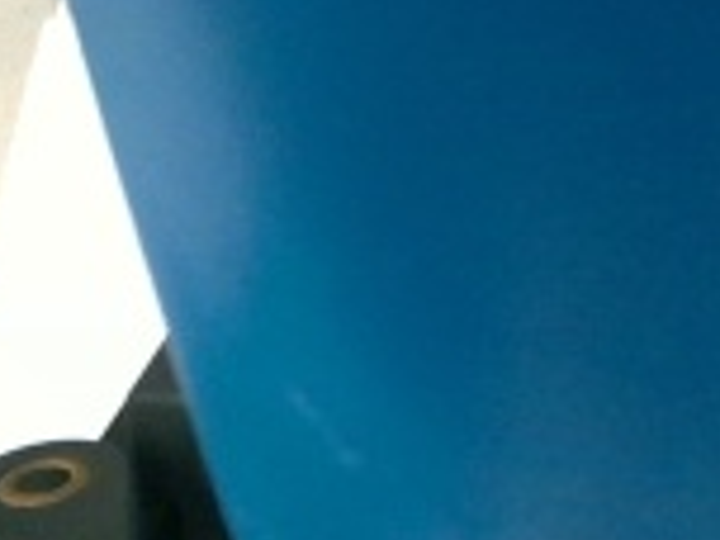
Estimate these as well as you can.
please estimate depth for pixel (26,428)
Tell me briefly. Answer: Looking through the camera, pixel (26,428) is about 0.320 metres away.
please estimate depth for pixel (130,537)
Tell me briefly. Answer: Looking through the camera, pixel (130,537) is about 0.073 metres away.
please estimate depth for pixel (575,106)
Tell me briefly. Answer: Looking through the camera, pixel (575,106) is about 0.037 metres away.
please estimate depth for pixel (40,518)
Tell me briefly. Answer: Looking through the camera, pixel (40,518) is about 0.075 metres away.
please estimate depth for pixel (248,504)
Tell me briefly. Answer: Looking through the camera, pixel (248,504) is about 0.066 metres away.
